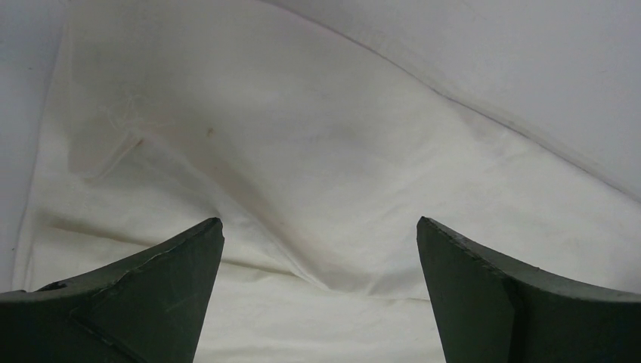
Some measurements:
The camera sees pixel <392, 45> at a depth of 0.156 metres.
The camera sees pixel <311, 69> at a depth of 0.151 metres.
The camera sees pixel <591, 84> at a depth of 0.194 metres.
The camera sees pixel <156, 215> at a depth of 0.166 metres.
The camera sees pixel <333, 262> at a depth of 0.213 metres.
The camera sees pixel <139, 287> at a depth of 0.082 metres.
